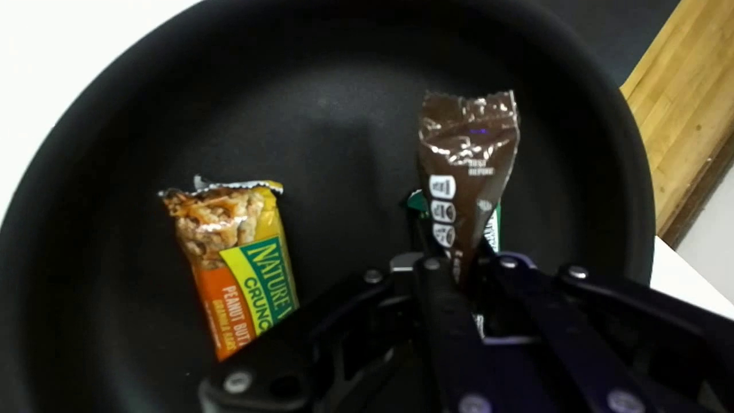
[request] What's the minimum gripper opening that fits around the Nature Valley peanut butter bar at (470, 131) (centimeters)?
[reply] 2.6 centimetres
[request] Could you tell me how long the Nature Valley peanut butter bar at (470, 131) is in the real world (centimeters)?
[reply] 5.5 centimetres
